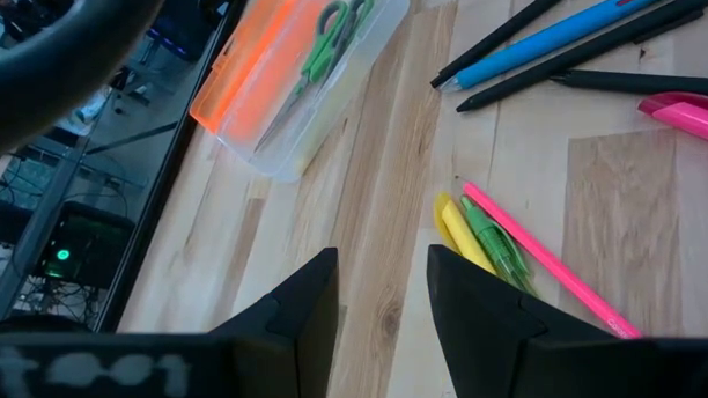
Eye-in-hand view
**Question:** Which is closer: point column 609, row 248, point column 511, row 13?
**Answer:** point column 609, row 248

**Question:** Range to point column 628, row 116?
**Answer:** 19.7 cm

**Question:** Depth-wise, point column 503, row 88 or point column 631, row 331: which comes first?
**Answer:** point column 631, row 331

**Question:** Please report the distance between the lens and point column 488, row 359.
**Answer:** 6.9 cm

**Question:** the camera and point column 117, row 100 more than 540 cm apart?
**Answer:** nope

